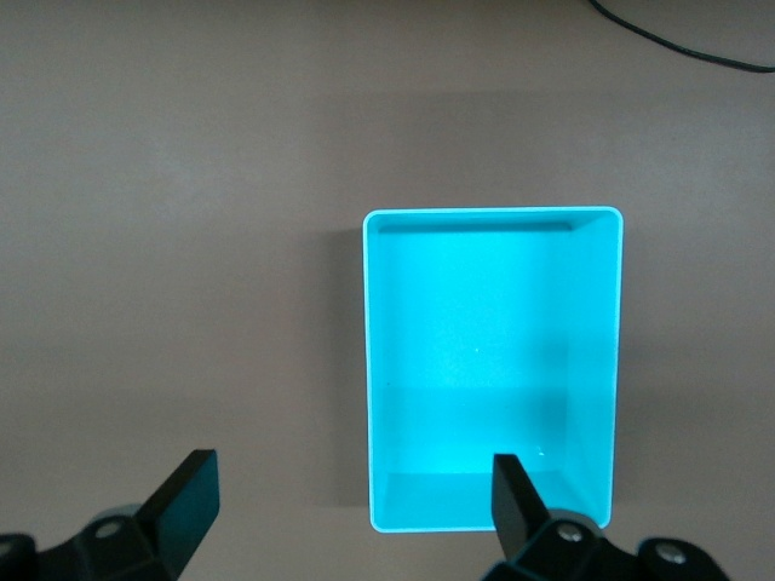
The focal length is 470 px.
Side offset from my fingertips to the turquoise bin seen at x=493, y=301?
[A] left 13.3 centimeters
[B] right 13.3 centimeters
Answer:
B
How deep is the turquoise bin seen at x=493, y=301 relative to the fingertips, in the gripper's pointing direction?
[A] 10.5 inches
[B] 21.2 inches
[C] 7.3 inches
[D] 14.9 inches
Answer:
D
